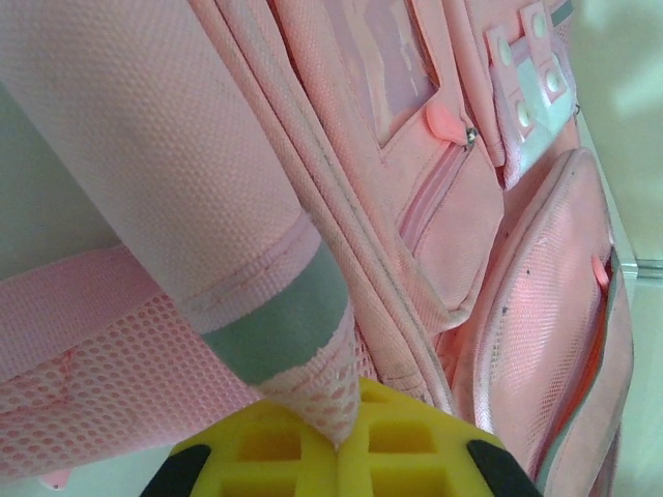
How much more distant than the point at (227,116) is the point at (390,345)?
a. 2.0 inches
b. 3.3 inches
a.

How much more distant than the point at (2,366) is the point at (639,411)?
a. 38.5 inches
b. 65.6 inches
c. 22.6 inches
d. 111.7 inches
c.

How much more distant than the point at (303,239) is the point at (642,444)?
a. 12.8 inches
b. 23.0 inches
b.

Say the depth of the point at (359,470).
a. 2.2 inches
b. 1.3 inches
a.

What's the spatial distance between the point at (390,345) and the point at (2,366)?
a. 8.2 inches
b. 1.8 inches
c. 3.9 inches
c.

